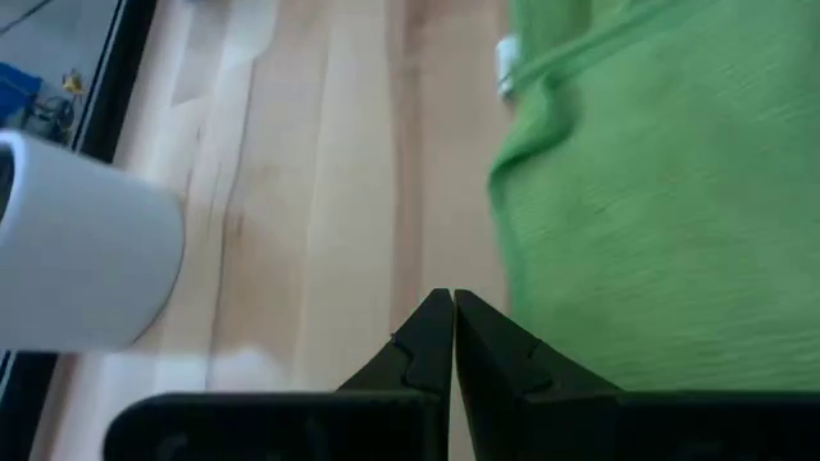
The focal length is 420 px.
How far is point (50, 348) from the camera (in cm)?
19.3
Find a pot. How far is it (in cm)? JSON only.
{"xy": [77, 243], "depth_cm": 18.1}
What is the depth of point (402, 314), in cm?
15.5
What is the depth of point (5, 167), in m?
0.193
